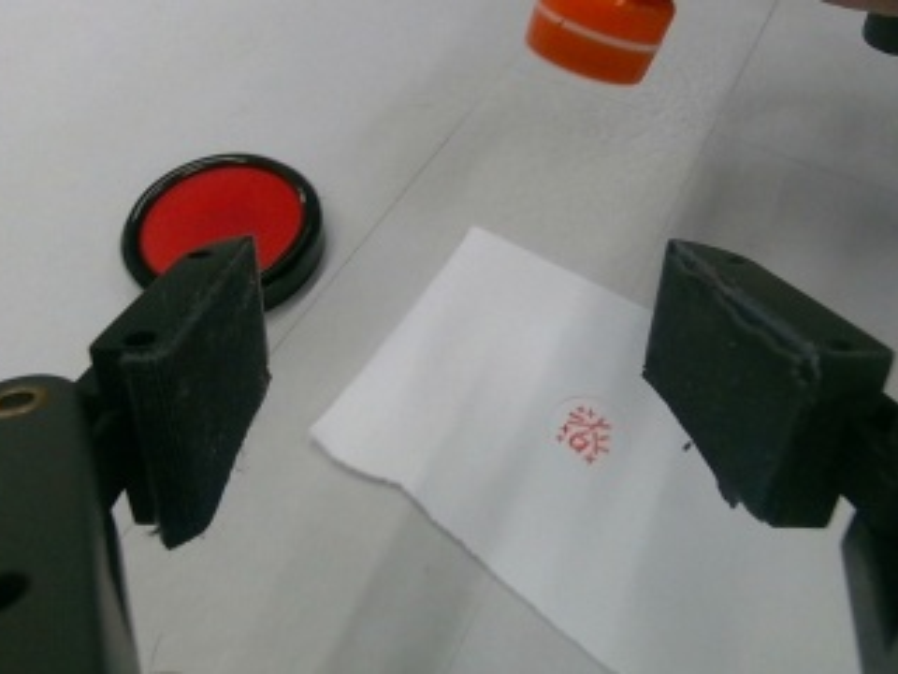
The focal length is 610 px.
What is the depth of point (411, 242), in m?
0.22
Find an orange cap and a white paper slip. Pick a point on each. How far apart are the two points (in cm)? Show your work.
Orange cap: pixel (599, 35), depth ~ 11.2 cm
White paper slip: pixel (498, 414), depth ~ 18.2 cm
Gap across the image ~ 7.9 cm
Depth gap = 18.2 - 11.2 = 7.0 cm
Straight-line distance = sqrt(gap across the image**2 + depth gap**2) = sqrt(7.9**2 + 7.0**2) = 10.6 cm
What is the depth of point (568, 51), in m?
0.12
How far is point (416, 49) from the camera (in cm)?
28.3
